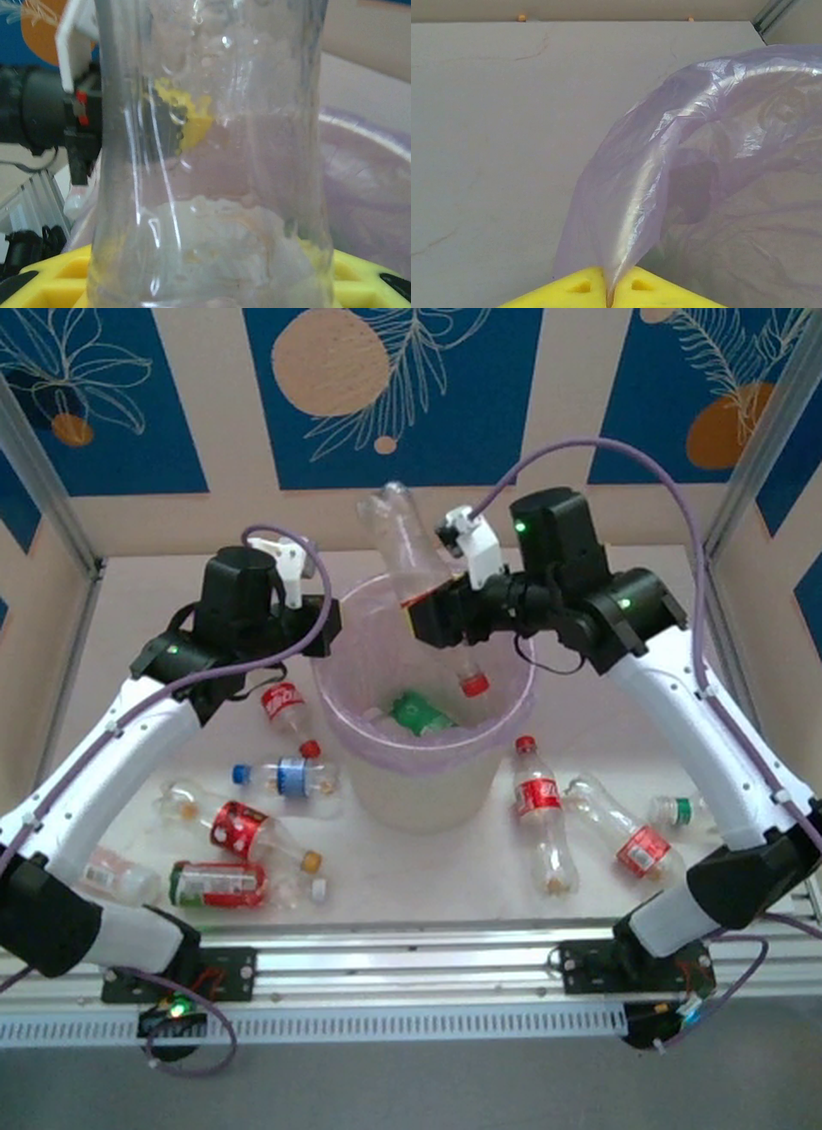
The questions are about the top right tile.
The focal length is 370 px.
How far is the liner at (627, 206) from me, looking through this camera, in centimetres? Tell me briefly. Relative to the camera, the liner at (627, 206) sits at a depth of 9.6 centimetres.
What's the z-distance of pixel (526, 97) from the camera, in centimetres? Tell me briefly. Pixel (526, 97) sits 46.7 centimetres from the camera.
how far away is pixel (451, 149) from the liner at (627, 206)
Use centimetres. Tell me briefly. Measured point to point, the liner at (627, 206) and pixel (451, 149) are 35.3 centimetres apart.
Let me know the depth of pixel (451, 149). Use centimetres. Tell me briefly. The z-distance from the camera to pixel (451, 149) is 39.7 centimetres.
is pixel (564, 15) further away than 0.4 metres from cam yes
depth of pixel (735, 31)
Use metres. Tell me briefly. Pixel (735, 31) is at a depth of 0.725 metres.
